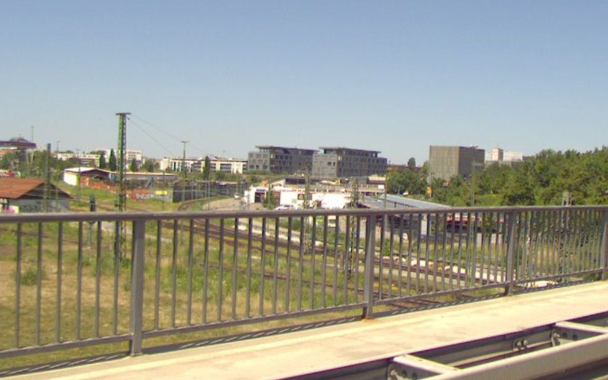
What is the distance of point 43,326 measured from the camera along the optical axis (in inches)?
1682

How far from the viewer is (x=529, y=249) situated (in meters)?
8.45

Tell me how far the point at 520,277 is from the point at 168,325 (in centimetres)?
3790

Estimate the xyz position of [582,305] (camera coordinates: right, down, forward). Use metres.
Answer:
(3.01, 1.19, 7.75)

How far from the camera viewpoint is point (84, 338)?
40074 mm

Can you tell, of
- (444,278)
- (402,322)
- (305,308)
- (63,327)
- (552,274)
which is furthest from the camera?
(305,308)

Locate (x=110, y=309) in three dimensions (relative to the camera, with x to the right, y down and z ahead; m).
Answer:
(-12.83, 7.65, 48.32)

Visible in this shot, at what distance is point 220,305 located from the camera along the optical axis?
165 ft

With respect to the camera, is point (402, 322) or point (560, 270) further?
point (402, 322)

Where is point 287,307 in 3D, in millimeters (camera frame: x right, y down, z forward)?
(-1129, 7912, 50857)

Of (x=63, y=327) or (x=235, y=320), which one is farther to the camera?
(x=235, y=320)

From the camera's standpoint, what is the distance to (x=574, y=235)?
361 inches

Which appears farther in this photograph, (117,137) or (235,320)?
(117,137)

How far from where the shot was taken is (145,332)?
41894mm

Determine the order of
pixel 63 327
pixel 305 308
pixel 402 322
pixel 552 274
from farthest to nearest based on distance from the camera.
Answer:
pixel 305 308 > pixel 402 322 > pixel 63 327 > pixel 552 274

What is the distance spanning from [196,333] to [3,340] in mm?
10325

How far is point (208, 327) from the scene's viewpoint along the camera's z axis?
44.1 metres

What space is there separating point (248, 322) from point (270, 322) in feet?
4.81

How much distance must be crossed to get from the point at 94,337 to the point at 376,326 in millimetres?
17250

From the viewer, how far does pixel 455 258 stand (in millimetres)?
7528

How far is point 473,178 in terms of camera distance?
64.3m

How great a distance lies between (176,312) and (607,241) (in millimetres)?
41218

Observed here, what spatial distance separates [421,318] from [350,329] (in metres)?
5.05
